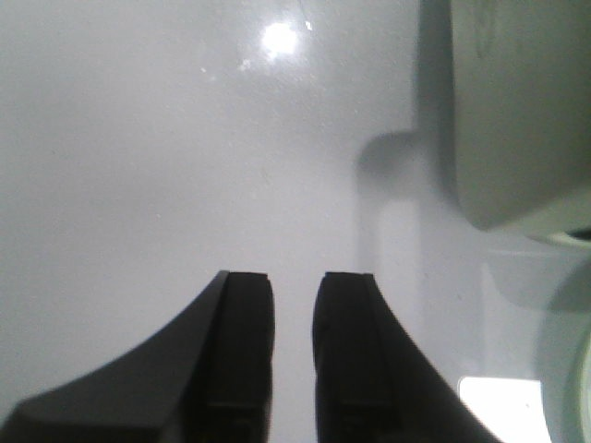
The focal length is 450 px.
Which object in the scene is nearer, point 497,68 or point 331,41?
point 497,68

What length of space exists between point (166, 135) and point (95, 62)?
0.077 metres

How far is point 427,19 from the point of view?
332mm

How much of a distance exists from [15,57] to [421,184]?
0.307 m

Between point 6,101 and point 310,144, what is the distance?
221mm

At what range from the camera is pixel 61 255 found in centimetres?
31.1

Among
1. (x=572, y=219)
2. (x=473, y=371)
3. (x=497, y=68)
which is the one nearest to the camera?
(x=572, y=219)

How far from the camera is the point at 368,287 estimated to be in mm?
111

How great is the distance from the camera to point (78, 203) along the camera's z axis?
0.316 metres

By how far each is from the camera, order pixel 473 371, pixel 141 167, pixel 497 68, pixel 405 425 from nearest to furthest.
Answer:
pixel 405 425
pixel 497 68
pixel 473 371
pixel 141 167

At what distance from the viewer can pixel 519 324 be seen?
298 millimetres

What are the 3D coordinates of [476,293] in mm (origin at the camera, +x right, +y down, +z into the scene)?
(120, 61, 303)

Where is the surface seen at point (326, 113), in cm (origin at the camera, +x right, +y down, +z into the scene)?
(2.2, -6.2, 32.4)

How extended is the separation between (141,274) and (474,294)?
224mm

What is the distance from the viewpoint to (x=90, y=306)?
30.6 centimetres

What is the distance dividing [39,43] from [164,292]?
20.5cm

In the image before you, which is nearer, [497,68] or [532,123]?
[532,123]

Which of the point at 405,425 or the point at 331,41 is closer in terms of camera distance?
the point at 405,425

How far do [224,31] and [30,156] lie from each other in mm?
164

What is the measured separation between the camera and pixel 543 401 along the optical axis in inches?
11.36

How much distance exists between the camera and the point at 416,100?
0.324 m

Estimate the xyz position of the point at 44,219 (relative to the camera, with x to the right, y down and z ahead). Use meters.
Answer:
(-0.174, 0.013, 0.315)

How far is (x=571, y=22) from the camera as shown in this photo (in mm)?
155
